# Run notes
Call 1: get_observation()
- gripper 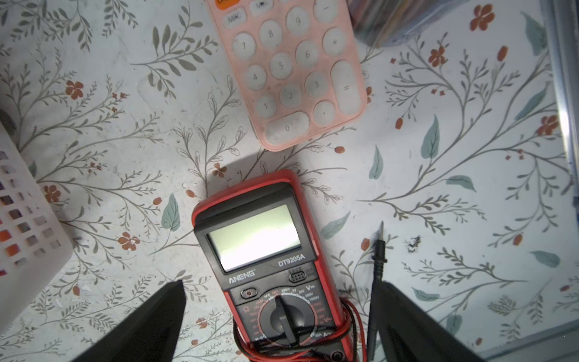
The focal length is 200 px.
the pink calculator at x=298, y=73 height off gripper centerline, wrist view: 8.5 cm up
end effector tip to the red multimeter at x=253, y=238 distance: 5.6 cm
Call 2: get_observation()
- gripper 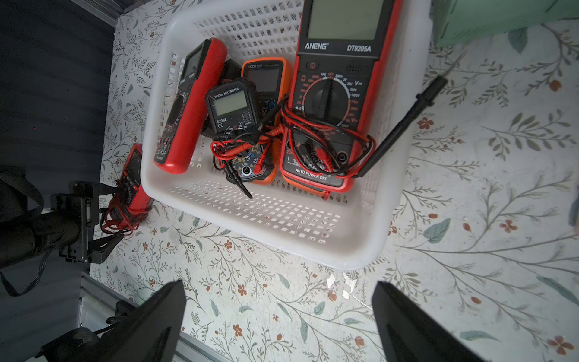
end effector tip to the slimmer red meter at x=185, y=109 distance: 26.6 cm
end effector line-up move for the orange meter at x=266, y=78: 2.5 cm left, 7.6 cm up
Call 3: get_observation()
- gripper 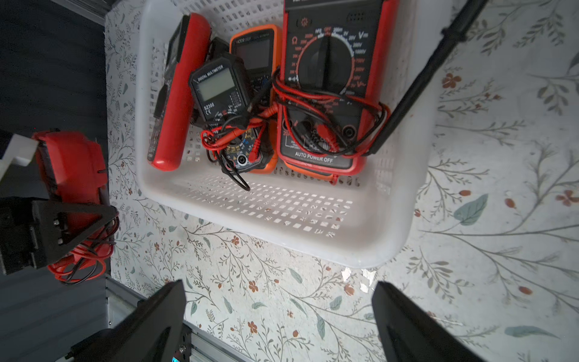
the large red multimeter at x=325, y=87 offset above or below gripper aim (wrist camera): 7.4 cm up
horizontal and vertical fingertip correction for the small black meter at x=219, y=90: 7.1 cm left, 6.7 cm up
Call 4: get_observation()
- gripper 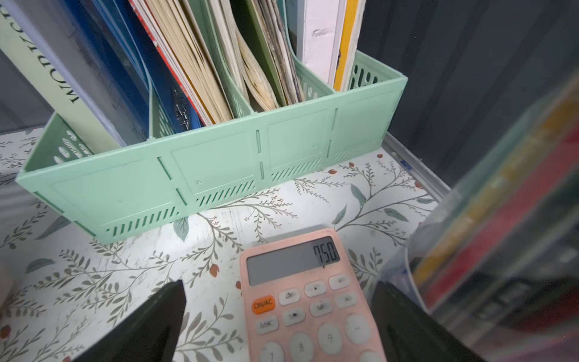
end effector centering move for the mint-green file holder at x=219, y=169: 6.2 cm left, 0.5 cm up
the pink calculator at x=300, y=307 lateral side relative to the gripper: right
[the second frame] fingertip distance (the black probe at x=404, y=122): 13.9 cm
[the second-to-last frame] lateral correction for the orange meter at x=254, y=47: 3.7 cm left
